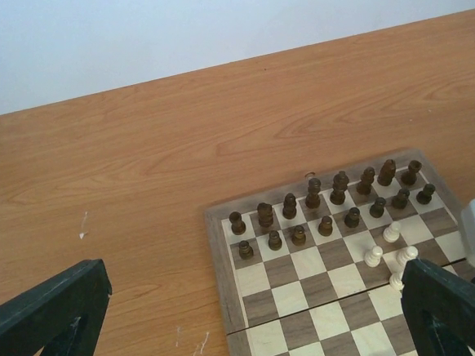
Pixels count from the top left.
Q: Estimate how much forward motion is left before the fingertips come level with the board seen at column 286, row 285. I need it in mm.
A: Approximately 173mm.
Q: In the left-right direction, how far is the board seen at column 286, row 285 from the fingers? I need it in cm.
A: Right by 3.3cm.
